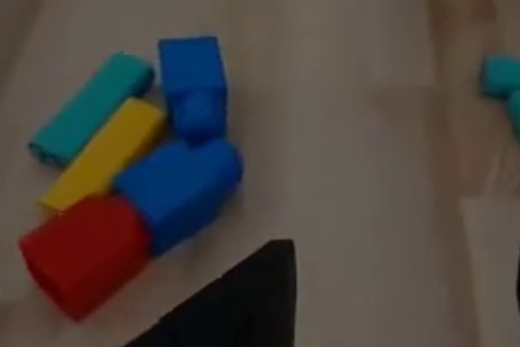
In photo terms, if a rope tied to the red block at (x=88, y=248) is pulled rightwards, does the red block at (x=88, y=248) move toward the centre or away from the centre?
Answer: toward the centre
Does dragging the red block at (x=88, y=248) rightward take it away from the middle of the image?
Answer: no
